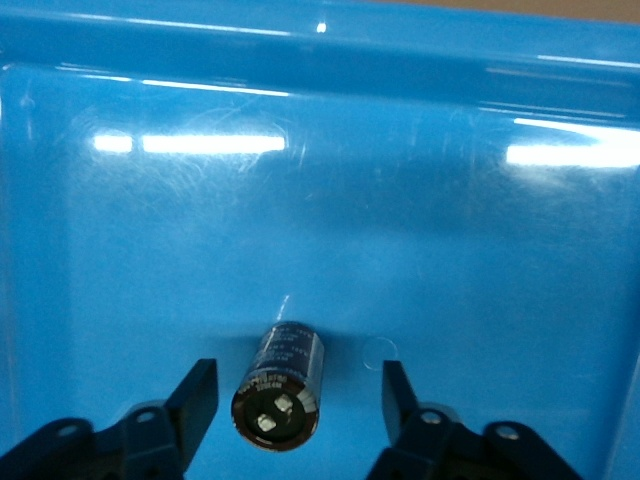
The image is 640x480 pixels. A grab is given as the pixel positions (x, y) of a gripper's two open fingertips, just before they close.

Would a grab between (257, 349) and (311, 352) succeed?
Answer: No

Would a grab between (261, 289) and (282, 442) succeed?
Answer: Yes

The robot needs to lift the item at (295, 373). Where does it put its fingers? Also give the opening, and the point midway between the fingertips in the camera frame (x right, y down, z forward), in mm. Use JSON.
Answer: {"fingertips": [[222, 353], [348, 382]], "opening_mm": 53, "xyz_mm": [-15, 51, 158]}

